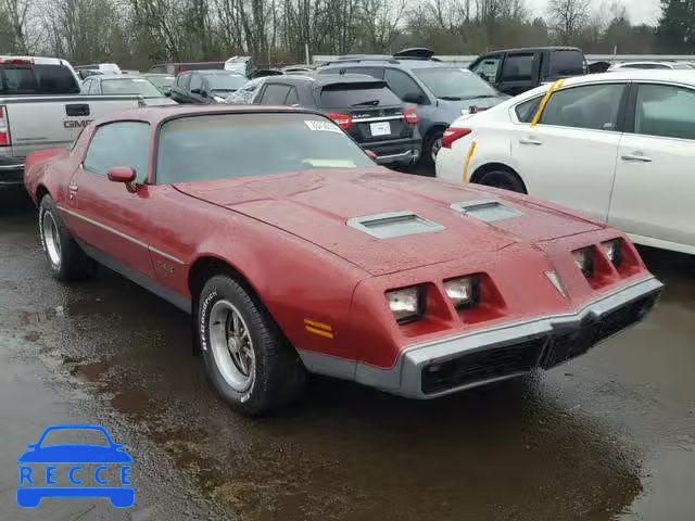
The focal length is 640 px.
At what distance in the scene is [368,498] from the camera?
256cm

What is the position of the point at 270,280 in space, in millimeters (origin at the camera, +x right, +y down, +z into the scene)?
(-334, 88, 2811)

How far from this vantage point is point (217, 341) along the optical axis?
3.34 m

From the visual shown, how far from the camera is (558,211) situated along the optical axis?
144 inches

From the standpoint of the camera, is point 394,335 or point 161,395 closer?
point 394,335

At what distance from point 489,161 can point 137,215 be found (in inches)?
138

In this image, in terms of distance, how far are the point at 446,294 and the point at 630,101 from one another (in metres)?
3.53

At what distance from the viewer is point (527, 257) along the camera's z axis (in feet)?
9.38

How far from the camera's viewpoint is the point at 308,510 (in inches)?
98.0

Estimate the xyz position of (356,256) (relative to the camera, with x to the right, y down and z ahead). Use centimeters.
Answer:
(4, -2, 268)

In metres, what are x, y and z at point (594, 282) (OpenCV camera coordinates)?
(1.20, 0.11, 3.13)

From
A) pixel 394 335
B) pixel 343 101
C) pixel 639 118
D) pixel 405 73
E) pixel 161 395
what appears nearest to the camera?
pixel 394 335

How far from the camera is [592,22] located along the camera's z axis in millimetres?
42000

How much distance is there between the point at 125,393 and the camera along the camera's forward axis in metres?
3.48

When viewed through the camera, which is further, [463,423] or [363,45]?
[363,45]

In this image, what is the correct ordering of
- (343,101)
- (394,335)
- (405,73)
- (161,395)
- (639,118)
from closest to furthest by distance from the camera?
(394,335) < (161,395) < (639,118) < (343,101) < (405,73)

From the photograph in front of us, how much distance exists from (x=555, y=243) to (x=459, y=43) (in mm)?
40217

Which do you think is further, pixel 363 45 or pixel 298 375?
pixel 363 45

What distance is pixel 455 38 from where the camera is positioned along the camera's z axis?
4122 centimetres

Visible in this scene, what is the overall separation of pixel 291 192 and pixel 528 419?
1724 mm

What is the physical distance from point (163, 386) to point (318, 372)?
3.95 feet

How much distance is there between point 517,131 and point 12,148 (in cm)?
533

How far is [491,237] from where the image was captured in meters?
3.00
